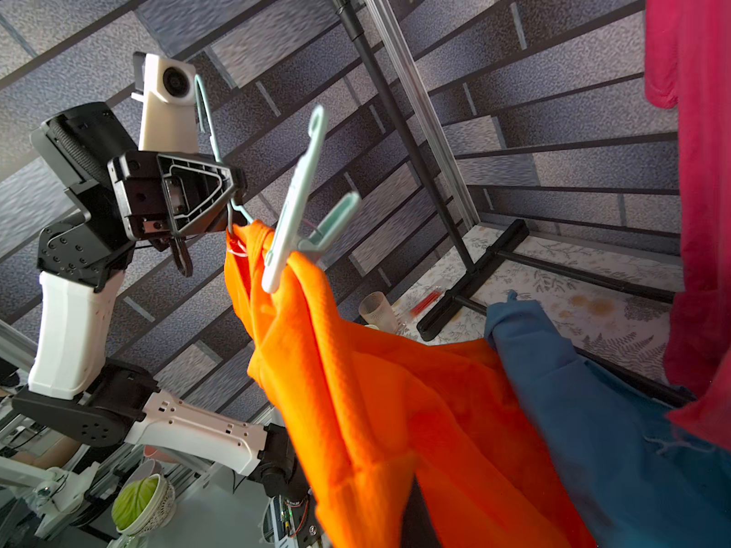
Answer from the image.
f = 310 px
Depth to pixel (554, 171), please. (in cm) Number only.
64.9
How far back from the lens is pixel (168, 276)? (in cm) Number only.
71.5
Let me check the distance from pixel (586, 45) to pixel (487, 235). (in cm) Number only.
47.2
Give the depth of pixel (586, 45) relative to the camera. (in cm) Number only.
46.4
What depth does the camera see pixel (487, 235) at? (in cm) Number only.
87.6
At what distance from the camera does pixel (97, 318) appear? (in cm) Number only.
38.2
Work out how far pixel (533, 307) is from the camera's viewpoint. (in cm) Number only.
42.5
